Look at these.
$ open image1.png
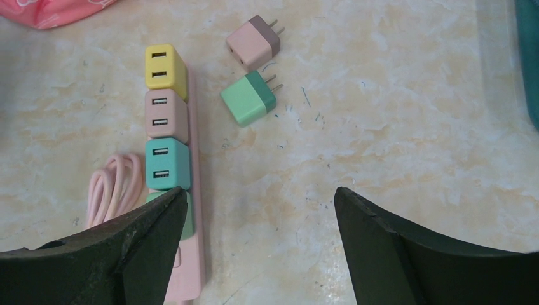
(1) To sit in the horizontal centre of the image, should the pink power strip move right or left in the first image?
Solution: right
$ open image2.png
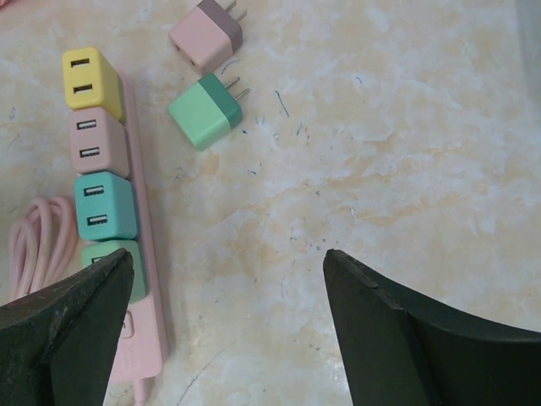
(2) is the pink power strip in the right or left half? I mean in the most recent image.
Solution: left
